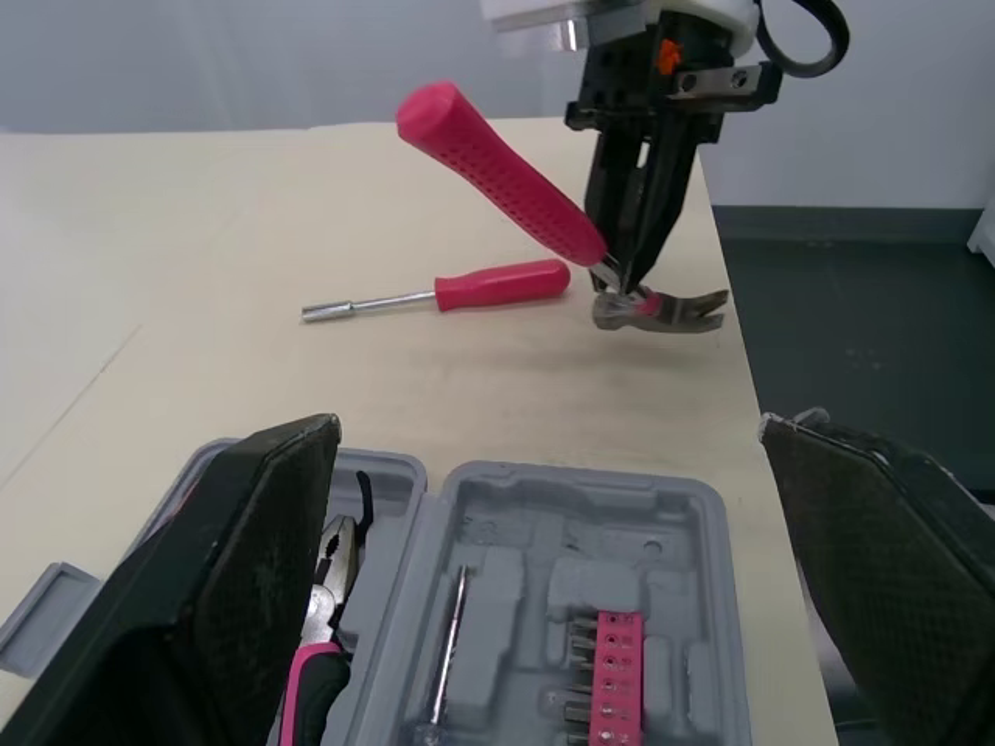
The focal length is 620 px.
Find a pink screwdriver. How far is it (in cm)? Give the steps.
Pixel: (534, 280)
Opposite edges: (301, 316), (569, 275)
Size in pixels = sqrt((569 - 301)**2 + (316 - 275)**2) = 271 px
Actual size ~ 17.0 cm
Distance from the camera = focal length * actual size / size in pixels = 620 * 17.0 / 271 = 38.9 cm
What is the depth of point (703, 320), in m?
0.323
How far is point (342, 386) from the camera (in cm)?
34.3
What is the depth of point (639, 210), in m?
0.248
